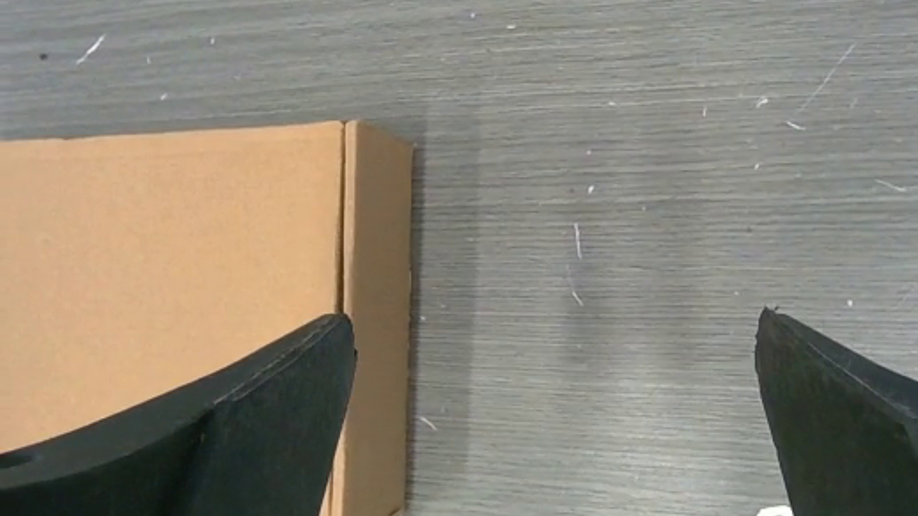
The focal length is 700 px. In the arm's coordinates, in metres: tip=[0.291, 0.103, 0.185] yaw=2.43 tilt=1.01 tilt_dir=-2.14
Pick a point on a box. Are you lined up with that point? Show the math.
Box: pixel (163, 252)
Going straight down, the gripper lands at: (640, 327)
Gap right in the picture ≈ -0.202 m
Gap up in the picture ≈ 0.033 m
Picture right, in the arm's axes = (cos(yaw), sin(yaw)) = (cos(2.43), sin(2.43)) = (-0.757, 0.653)
Picture up, in the arm's axes = (-sin(yaw), cos(yaw)) = (-0.653, -0.757)
Move = gap right · picture right + gap up · picture up = -0.202 · (-0.757, 0.653) + 0.033 · (-0.653, -0.757) = (0.131, -0.157) m
New position = tip + move = (0.291, 0.103) + (0.131, -0.157) = (0.422, -0.054) m
Length of the move = √(0.131² + (-0.157)²) = 0.204 m
Lined up (within 0.02 m)? 0.204 ≥ 0.02, so no
